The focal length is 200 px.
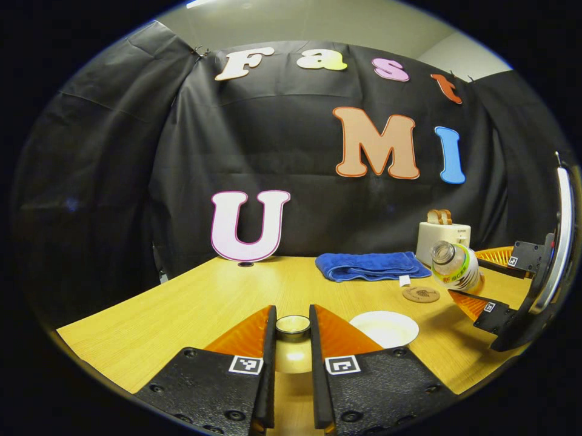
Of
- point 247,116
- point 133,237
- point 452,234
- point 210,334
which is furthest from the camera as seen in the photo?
point 247,116

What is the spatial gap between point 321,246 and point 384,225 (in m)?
0.251

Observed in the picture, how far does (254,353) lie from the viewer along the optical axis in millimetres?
78

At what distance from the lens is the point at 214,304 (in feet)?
1.000

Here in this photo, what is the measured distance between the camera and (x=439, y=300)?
0.270 metres

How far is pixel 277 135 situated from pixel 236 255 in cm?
53.1

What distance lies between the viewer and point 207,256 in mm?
688

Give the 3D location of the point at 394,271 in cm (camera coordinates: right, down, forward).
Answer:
(28.1, 16.4, 45.4)

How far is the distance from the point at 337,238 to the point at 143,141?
84.2 centimetres

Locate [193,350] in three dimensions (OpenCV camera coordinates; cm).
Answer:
(-4.9, 7.4, 6.5)

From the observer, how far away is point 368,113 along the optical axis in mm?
633

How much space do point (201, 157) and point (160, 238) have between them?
396mm

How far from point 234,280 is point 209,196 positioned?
1.374 feet

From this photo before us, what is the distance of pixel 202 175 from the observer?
0.694 metres

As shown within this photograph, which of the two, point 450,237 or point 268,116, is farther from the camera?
point 268,116

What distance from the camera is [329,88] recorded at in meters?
0.645

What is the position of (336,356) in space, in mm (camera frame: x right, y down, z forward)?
(23, 80, 73)

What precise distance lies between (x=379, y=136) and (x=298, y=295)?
2.226ft

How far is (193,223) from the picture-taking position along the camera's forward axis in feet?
2.192

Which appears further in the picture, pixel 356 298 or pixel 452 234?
pixel 452 234

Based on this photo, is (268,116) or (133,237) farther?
(268,116)

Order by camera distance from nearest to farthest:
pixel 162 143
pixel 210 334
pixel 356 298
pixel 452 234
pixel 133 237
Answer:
pixel 210 334 → pixel 356 298 → pixel 452 234 → pixel 133 237 → pixel 162 143

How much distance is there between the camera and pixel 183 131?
630 mm
